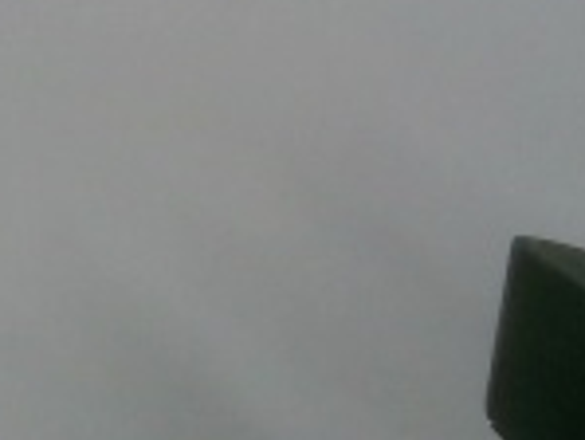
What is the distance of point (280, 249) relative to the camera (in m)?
0.21

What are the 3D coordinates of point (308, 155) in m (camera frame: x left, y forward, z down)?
(-0.003, 0.230, -0.017)

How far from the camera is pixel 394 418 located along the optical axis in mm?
192

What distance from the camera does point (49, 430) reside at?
0.18m

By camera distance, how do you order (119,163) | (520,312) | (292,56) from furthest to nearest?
(292,56) > (119,163) > (520,312)

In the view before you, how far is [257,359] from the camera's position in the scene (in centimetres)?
19.6

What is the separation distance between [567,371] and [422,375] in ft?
0.35

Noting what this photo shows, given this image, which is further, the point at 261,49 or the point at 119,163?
the point at 261,49

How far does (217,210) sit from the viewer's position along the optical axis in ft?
0.71

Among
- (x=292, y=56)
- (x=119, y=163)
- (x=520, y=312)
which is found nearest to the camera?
(x=520, y=312)

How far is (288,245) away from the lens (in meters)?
0.21

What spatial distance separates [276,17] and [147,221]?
0.08 metres

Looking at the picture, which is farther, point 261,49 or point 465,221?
point 261,49

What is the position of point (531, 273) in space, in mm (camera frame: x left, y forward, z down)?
(-25, 99, 6)

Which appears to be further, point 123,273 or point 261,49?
point 261,49

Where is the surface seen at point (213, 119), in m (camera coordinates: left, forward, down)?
(0.022, 0.233, -0.027)

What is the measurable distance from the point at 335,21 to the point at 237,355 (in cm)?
11.2

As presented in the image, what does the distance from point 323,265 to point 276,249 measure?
0.01 m

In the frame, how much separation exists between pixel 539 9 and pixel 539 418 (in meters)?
0.20

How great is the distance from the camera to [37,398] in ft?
0.60

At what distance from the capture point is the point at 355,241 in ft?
0.71

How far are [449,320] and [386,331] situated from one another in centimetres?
1.5

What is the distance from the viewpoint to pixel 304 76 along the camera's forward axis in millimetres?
245
